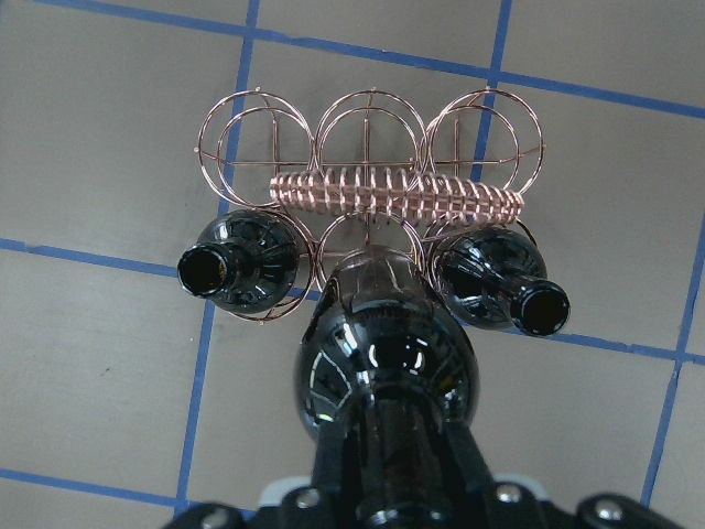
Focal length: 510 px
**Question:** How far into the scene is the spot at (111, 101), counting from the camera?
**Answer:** Around 49.0 cm

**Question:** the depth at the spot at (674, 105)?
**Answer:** Around 49.1 cm

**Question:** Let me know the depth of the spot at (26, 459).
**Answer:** Around 52.6 cm

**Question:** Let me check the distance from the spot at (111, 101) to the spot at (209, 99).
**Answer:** Around 9.5 cm

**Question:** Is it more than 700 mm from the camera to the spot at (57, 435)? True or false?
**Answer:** False

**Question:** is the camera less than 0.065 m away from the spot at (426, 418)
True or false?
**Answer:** False

